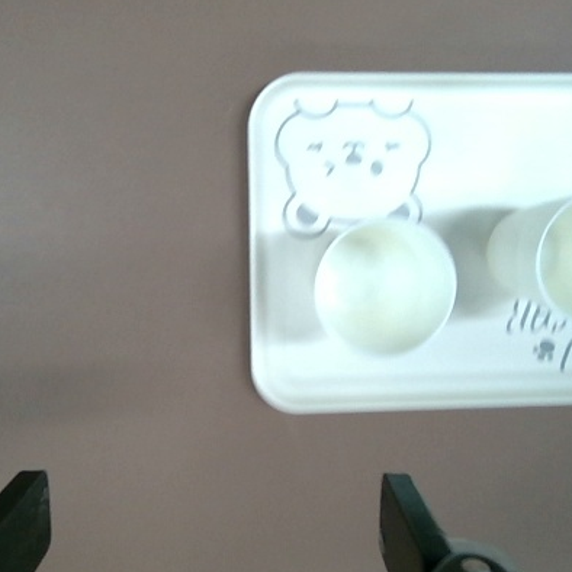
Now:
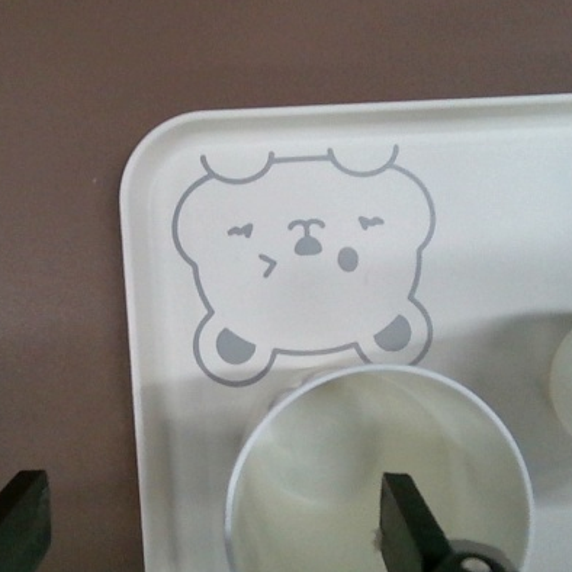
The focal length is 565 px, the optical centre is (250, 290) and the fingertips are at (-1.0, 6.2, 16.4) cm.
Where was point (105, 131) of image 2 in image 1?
[238, 81]
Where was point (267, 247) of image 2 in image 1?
[330, 157]
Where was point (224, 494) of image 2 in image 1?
[296, 298]
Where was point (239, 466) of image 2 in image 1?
[308, 280]
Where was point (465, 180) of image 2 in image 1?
[451, 124]
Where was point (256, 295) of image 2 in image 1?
[321, 185]
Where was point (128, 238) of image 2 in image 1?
[252, 148]
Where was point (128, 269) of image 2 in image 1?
[251, 165]
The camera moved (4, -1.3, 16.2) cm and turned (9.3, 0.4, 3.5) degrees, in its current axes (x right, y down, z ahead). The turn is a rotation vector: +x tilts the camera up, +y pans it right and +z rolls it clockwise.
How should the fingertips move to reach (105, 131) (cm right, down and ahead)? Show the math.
Match in image 1: (238, 81)
Lens distortion: small
Without the rotation = (238, 81) rotated by (-9.3, -0.4, -3.5) degrees = (225, 181)
Shift in x = 225 - 105 = 120 px
Pixels from centre = 225 - 250 = -25 px
Depth = (focal length * move right - pixels from centre * move ahead) / shift = (565 * 4 - (-25) * 16.2) / 120 = (2260 - (-405)) / 120 = 2665 / 120 = 22.2 cm
Right of the camera = (x - centre x) * depth / focal length = (105 - 250) * 22.2 / 565 = -5.7 cm
Down from the camera = (y - centre y) * depth / focal length = (131 - 290) * 22.2 / 565 = -6.2 cm
Offset = (right, down, depth) - fingertips = (-5.7, -6.2, 22.2) - (-1.0, 6.2, 16.4) = (-4.7, -12.4, 5.8) cm
Between the fingers? no
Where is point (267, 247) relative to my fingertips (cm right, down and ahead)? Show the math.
Match in image 1: (330, 157)
Lens distortion: small
Without the rotation = (330, 157) rotated by (-9.3, -0.4, -3.5) degrees = (319, 247)
Shift in x = 319 - 267 = 52 px
Pixels from centre = 319 - 250 = 69 px
Depth = (focal length * move right - pixels from centre * move ahead) / shift = (565 * 4 - 69 * 16.2) / 52 = (2260 - 1117.8) / 52 = 1142.2 / 52 = 22.0 cm
Right of the camera = (x - centre x) * depth / focal length = (267 - 250) * 22.0 / 565 = 0.7 cm
Down from the camera = (y - centre y) * depth / focal length = (247 - 290) * 22.0 / 565 = -1.7 cm
Offset = (right, down, depth) - fingertips = (0.7, -1.7, 22.0) - (-1.0, 6.2, 16.4) = (1.7, -7.9, 5.6) cm
Between the fingers? no
